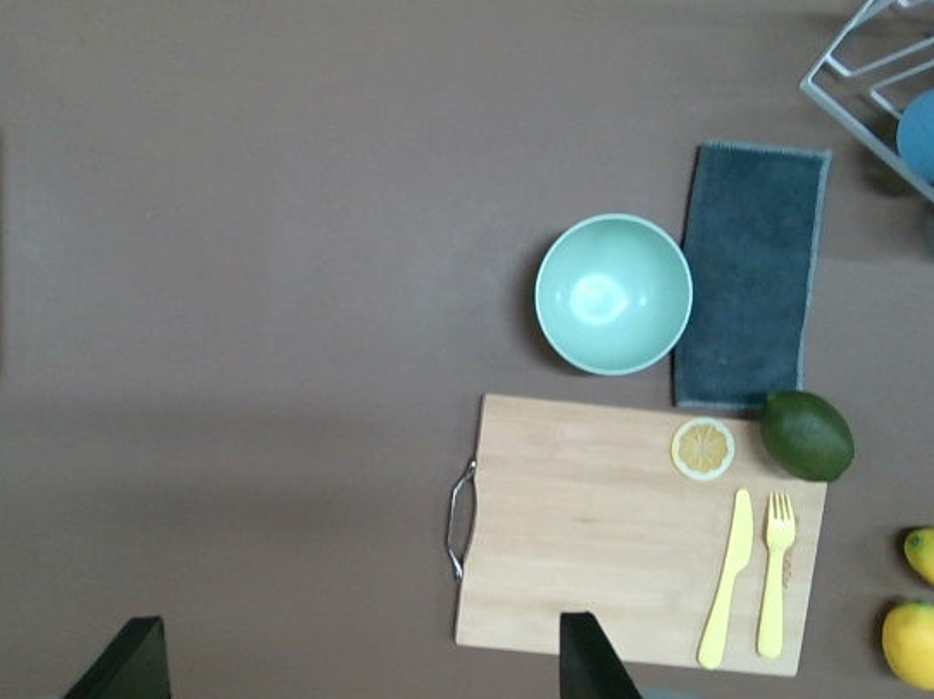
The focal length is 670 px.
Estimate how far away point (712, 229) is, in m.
0.59
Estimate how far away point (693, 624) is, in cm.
61.8
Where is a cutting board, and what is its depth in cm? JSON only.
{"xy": [590, 524], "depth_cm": 60.9}
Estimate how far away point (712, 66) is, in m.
0.59
